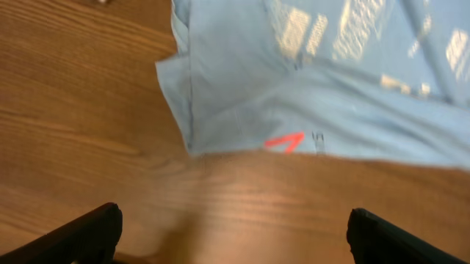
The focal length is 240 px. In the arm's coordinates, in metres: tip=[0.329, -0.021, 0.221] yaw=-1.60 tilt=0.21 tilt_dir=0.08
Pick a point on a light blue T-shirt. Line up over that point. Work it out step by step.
Light blue T-shirt: pixel (332, 77)
Where the gripper would land: (239, 116)
Error right in the picture ≈ 0.117 m
Error up in the picture ≈ 0.051 m
Picture right, in the arm's axes = (cos(yaw), sin(yaw)) = (cos(-1.60), sin(-1.60)) = (-0.029, -1.000)
Picture up, in the arm's axes = (-sin(yaw), cos(yaw)) = (1.000, -0.029)
Move = error right × picture right + error up × picture up = 0.117 × (-0.029, -1.000) + 0.051 × (1.000, -0.029) = (0.048, -0.118) m
Target = tip + move = (0.329, -0.021) + (0.048, -0.118) = (0.377, -0.139) m
Distance to move = √(0.048² + (-0.118)²) = 0.127 m
Already lined up (within 0.02 m)? 0.127 ≥ 0.02, so no
